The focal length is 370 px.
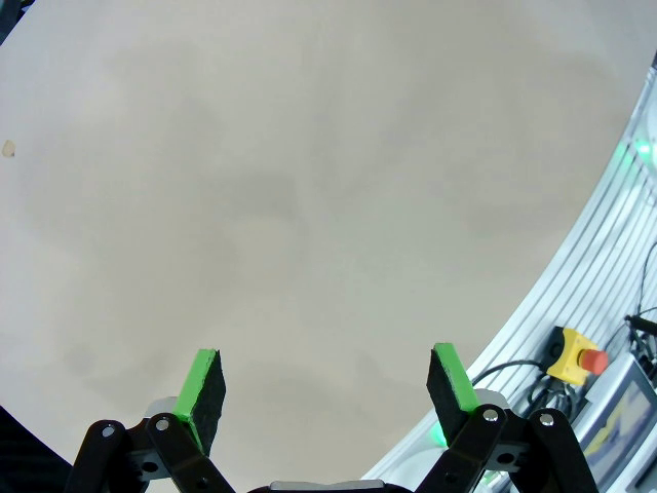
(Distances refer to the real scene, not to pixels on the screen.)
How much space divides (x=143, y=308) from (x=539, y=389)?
1.980 ft

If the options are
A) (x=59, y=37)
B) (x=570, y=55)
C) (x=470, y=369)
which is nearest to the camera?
(x=59, y=37)

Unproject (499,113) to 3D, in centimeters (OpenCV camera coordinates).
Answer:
(16.8, -13.6, 32.2)

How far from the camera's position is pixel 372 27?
290mm

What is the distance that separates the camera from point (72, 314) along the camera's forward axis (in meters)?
0.284

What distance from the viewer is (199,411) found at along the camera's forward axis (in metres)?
0.107

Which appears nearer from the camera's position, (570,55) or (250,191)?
(250,191)

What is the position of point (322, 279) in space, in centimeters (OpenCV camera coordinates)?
(-0.5, 2.3, 31.8)

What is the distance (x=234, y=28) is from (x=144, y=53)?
0.082 m

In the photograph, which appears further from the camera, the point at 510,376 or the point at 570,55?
the point at 510,376

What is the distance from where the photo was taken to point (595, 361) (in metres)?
0.442

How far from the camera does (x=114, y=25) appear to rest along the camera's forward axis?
25.2 centimetres

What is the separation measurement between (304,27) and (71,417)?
1.448 feet

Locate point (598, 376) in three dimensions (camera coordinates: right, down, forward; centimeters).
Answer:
(53.2, 24.3, 56.7)

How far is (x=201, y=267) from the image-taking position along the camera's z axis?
0.982 ft

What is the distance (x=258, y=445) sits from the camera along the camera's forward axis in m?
0.331

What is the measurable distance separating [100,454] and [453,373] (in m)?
0.111

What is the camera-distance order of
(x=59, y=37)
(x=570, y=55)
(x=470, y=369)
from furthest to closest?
(x=470, y=369) → (x=570, y=55) → (x=59, y=37)

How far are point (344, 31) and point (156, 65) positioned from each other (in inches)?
6.50

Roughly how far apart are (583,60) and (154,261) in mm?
514

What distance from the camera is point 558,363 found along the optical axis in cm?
48.9

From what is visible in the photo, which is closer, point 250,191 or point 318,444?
point 250,191

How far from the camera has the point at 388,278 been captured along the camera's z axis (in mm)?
327
